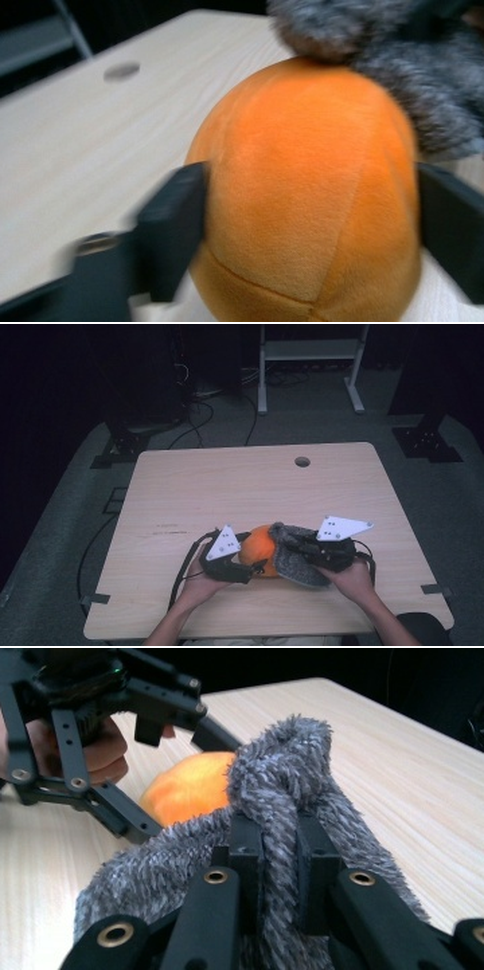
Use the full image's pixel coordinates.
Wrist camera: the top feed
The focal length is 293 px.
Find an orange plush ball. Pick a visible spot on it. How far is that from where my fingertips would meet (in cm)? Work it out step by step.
Where the fingertips would meet: pixel (307, 180), depth ≈ 11.4 cm
Orange plush ball: pixel (302, 195), depth ≈ 7.3 cm
Ahead = object depth - fingertip depth = 7.3 - 11.4 = -4.1 cm
Right of the fingertips ≈ -0.4 cm
Down from the fingertips ≈ 0.1 cm
Straight-line distance = √(ahead² + right² + down²) = √((-4.1)² + (-0.4)² + 0.1²) = 4.1 cm
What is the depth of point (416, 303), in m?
0.16
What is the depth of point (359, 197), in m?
0.07
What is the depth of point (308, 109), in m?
0.09
